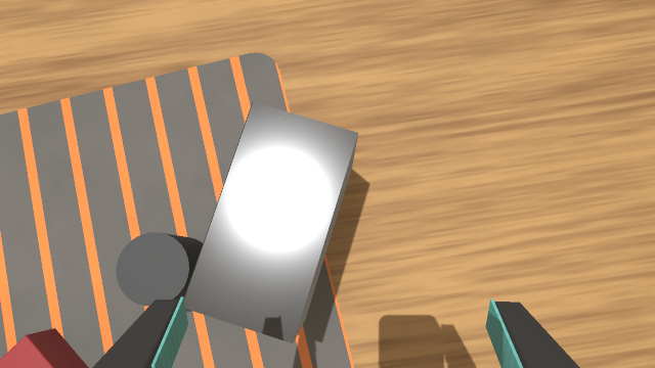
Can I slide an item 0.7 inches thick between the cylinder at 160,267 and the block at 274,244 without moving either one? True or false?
false
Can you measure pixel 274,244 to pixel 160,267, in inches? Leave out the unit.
2.8
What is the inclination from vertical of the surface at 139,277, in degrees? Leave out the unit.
90
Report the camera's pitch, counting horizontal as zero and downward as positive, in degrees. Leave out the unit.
81
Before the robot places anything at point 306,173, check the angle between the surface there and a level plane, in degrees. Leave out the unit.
0
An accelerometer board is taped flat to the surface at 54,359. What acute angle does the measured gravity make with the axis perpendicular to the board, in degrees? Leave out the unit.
90
